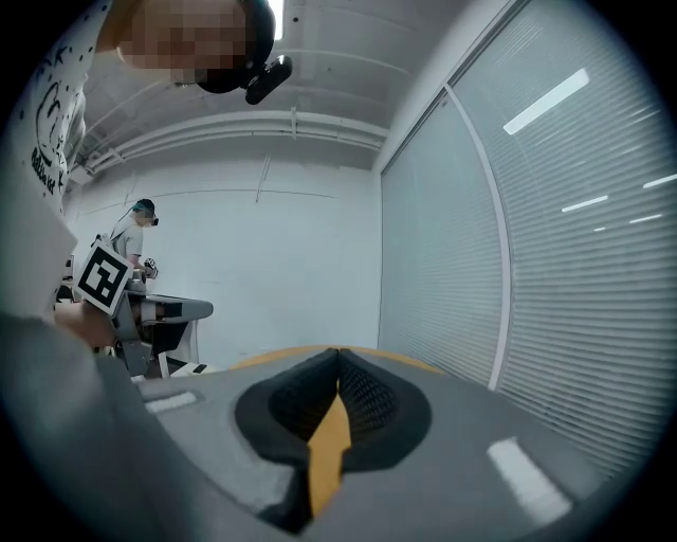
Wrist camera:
Give the depth of point <361, 328> relative to the camera. Round it. Spell it out.
Six feet
Could you tell me how far apart point <389, 178> and point <291, 130> really are? Round it. Spell it out.
Four feet
If I drew a straight line from point <216, 271> to point <354, 343>, how long would it be? Round it. Spell it out.
Six feet
